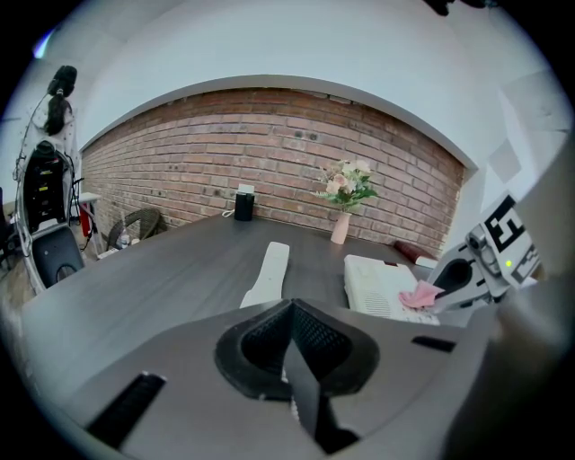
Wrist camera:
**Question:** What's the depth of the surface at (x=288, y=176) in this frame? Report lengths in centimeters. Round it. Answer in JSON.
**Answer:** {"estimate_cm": 63}

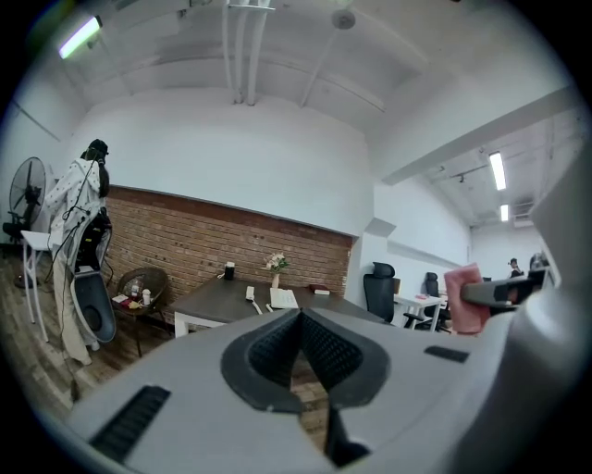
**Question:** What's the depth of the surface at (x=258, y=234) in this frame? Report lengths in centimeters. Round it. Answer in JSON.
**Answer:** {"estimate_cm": 138}

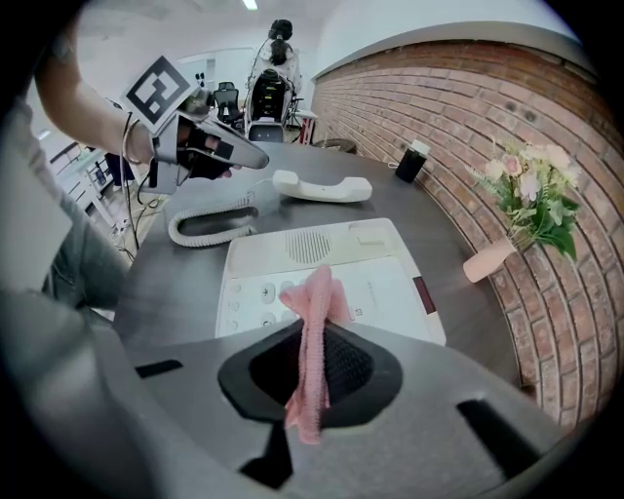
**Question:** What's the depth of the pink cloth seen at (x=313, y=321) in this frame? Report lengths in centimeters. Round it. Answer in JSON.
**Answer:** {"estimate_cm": 10}

